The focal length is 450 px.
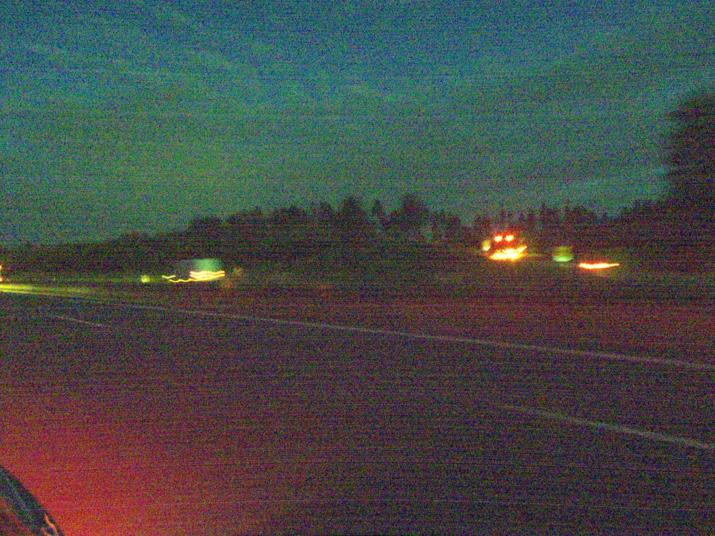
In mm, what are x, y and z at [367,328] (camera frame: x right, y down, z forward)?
(252, 1464, 11040)

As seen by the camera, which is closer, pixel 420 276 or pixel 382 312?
pixel 382 312

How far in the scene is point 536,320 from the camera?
936 cm

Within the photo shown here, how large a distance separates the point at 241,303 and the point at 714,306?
14.1m

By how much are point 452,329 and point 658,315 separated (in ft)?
13.6

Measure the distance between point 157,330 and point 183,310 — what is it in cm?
665

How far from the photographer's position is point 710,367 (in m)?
6.12

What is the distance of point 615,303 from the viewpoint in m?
8.43

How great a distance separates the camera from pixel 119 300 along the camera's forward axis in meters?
24.7

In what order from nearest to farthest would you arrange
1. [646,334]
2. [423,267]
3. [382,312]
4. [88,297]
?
[646,334] < [382,312] < [88,297] < [423,267]

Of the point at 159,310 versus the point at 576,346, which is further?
the point at 159,310

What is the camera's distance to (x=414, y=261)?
43047 mm

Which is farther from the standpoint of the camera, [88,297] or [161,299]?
[88,297]

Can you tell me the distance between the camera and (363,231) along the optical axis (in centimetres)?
5572

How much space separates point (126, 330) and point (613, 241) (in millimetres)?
68594

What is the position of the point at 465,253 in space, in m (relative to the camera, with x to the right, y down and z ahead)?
(9.78, -1.25, 40.19)

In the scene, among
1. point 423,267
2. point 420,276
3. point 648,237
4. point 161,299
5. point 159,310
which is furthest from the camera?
point 648,237

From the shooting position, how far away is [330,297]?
1376cm

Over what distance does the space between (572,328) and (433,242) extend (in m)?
41.1

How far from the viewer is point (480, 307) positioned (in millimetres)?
10318

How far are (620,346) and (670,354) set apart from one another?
0.88 meters

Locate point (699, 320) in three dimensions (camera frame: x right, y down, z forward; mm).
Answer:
(5855, 870, 7520)

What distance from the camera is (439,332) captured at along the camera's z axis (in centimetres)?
1018
